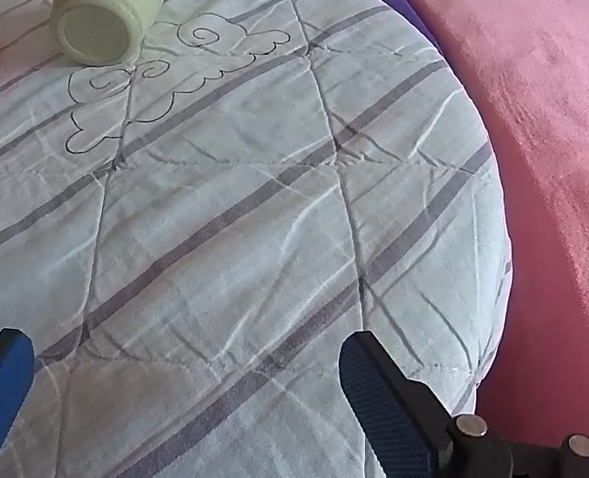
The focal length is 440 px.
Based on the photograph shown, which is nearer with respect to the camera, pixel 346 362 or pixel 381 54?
pixel 346 362

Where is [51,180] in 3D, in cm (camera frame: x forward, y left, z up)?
(19.9, 12.2, 3.0)

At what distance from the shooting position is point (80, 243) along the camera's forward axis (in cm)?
17.9

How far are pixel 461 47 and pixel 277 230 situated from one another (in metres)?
0.55

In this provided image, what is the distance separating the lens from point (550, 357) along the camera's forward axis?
0.41 metres

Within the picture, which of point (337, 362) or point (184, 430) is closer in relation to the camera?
point (184, 430)

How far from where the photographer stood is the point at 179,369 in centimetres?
15.0

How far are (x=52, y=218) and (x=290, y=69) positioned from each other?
0.16 metres

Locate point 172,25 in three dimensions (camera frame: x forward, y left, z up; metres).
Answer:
(0.284, 0.082, 0.154)

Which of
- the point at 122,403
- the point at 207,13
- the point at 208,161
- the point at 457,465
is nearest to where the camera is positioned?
the point at 457,465

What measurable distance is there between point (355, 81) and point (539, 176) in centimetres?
32.4

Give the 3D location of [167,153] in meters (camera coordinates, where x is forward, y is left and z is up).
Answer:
(0.212, 0.063, 0.043)

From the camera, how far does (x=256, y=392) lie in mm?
148

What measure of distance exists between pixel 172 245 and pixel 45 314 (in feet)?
0.20

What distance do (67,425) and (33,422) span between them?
0.01 m

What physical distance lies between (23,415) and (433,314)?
6.45 inches

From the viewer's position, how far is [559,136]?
0.49 metres

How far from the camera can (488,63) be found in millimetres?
563

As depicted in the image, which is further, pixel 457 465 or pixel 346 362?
pixel 346 362

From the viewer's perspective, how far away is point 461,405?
0.17 metres

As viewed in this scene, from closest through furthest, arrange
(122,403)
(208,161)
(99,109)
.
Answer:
(122,403), (208,161), (99,109)

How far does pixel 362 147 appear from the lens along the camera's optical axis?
221mm

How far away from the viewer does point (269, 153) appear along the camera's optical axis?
0.700ft
